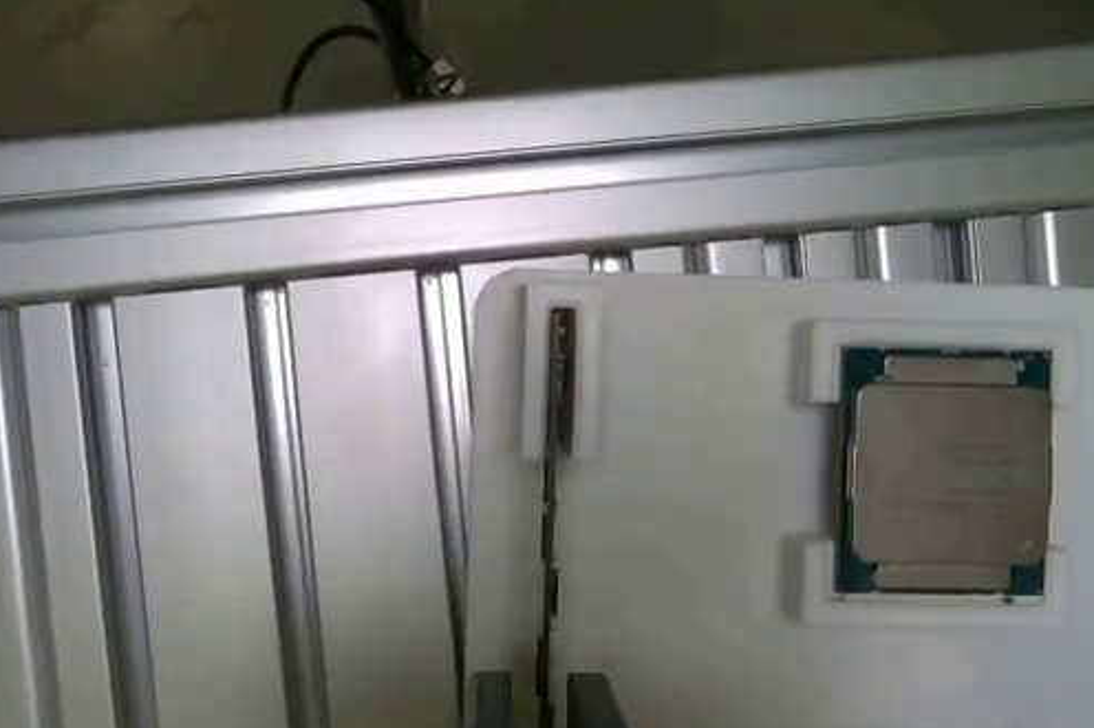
**Which object has less sideways clearance from the picture's right border, the processor chip at pixel (942, 470) or the ram?**
the processor chip

**In the picture, if the processor chip at pixel (942, 470) slid a little to the left, would the sideways gap between the processor chip at pixel (942, 470) and the ram widen?**
no

